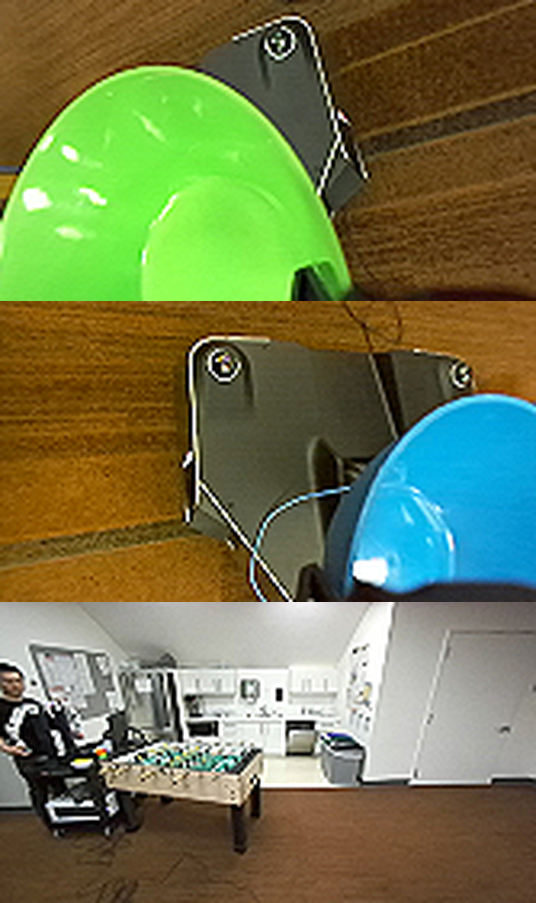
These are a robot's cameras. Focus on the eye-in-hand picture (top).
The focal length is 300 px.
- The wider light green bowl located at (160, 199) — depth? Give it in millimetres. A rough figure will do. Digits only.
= 195
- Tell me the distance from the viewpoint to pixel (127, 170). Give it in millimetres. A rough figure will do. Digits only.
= 187
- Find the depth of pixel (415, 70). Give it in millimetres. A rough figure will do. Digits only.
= 701
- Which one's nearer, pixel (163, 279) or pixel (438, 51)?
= pixel (163, 279)
